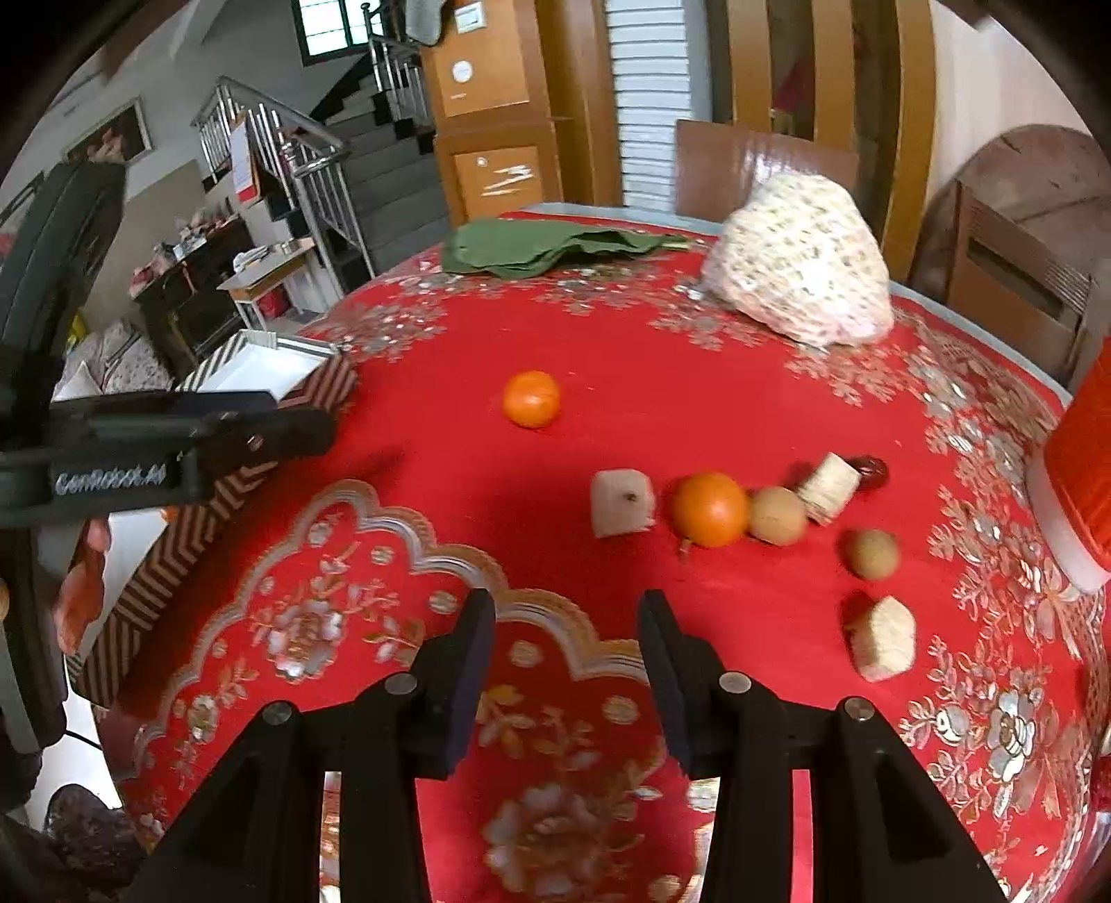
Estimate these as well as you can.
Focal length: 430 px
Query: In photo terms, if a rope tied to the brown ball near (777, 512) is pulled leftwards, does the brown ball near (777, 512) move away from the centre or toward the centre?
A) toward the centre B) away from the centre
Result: A) toward the centre
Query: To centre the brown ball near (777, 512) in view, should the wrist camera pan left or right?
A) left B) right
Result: B) right
